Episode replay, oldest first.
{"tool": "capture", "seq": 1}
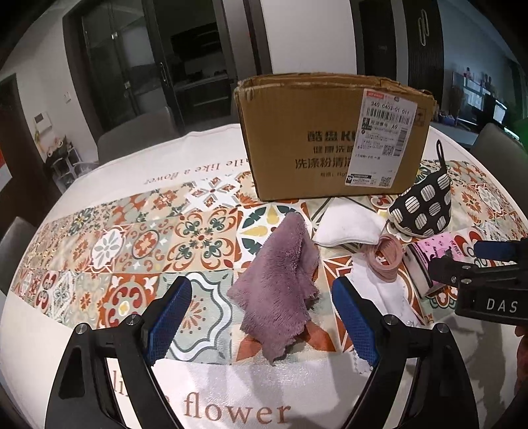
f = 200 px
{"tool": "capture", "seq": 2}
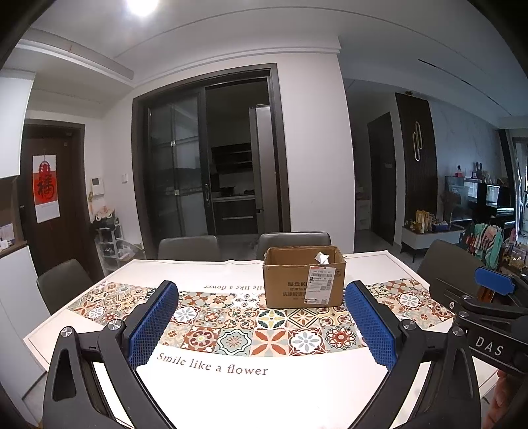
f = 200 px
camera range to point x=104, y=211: 1.81 metres
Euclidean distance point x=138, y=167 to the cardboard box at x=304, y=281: 2.00 metres
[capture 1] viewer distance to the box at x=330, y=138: 0.20 metres
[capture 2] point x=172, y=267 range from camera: 0.93 metres
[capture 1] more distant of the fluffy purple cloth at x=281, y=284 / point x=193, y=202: Point x=193, y=202
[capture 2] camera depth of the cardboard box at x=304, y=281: 0.54 metres
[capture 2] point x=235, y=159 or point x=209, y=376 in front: Point x=209, y=376
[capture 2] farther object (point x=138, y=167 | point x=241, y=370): Point x=138, y=167
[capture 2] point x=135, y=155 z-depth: 1.73 metres
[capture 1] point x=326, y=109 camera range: 0.17 metres
